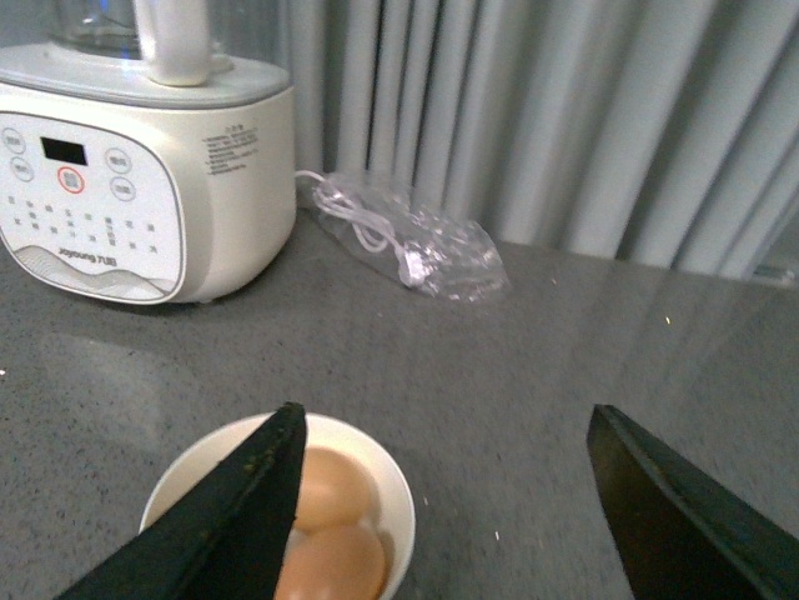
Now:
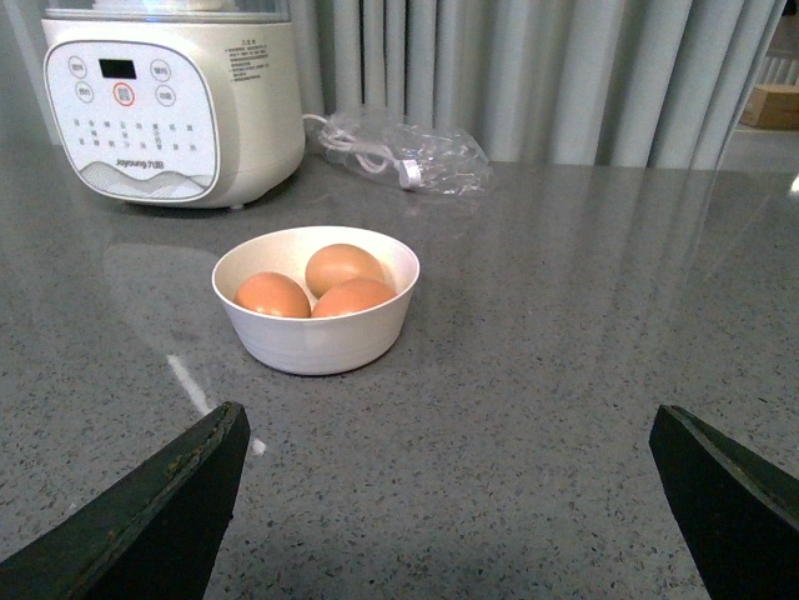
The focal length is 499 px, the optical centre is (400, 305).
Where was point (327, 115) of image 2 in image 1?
[325, 173]
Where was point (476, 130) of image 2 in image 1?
[490, 204]
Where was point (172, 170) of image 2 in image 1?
[127, 269]
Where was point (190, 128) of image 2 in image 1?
[151, 228]
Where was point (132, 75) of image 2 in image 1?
[82, 161]
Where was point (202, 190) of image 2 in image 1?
[163, 295]
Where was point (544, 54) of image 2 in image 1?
[577, 135]
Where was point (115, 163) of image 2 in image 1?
[57, 251]
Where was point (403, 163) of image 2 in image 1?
[406, 255]
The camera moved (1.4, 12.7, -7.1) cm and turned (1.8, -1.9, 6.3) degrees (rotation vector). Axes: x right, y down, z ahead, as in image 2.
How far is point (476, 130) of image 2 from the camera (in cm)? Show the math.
In image 1: (490, 204)
Lens distortion: small
Without the rotation = (490, 204) rotated by (-1.8, 1.9, -6.3) degrees = (496, 209)
Parallax in y = 209 - 130 = 79 px
Pixels from centre = 209 - 305 = -96 px
Depth = (focal length * move down - pixels from centre * move ahead) / parallax = (499 * 12.7 - (-96) * (-7.1)) / 79 = (6337.3 - 681.6) / 79 = 5655.7 / 79 = 71.6 cm
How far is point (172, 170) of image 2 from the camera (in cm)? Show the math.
In image 1: (127, 269)
Lens distortion: small
Without the rotation = (127, 269) rotated by (-1.8, 1.9, -6.3) degrees = (147, 314)
Parallax in y = 314 - 170 = 144 px
Pixels from centre = 314 - 305 = 9 px
Depth = (focal length * move down - pixels from centre * move ahead) / parallax = (499 * 12.7 - 9 * (-7.1)) / 144 = (6337.3 - (-63.9)) / 144 = 6401.2 / 144 = 44.5 cm
